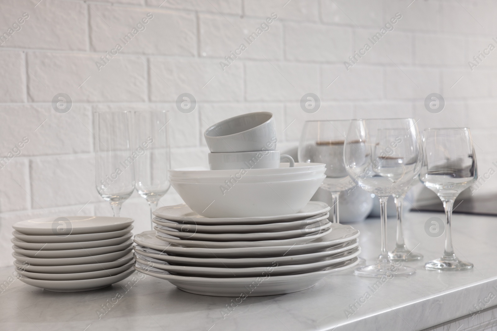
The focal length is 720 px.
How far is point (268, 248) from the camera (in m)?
0.83
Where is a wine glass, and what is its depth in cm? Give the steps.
Position in the image: (384, 172)
Edges: (382, 120), (385, 275)
Span in pixels = √((385 − 382)² + (275 − 120)²) = 155 px
Real span ≈ 20.5 cm
Distance from the camera = focal length × real span / span in pixels = 720 × 20.5 / 155 = 95.2 cm
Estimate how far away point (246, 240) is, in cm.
84.6
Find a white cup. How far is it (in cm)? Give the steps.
Position in the image: (247, 160)
Edges: (208, 161), (292, 158)
Span in pixels = √((292 − 208)² + (161 − 158)²) = 84 px
Real span ≈ 10.4 cm
Distance from the camera = focal length × real span / span in pixels = 720 × 10.4 / 84 = 89.1 cm
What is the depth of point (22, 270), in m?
0.91
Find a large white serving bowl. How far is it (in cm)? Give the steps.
Position in the image: (248, 197)
Edges: (182, 198), (312, 195)
Span in pixels = √((312 − 182)² + (198 − 195)²) = 130 px
Real span ≈ 15.5 cm
Distance from the camera = focal length × real span / span in pixels = 720 × 15.5 / 130 = 85.8 cm
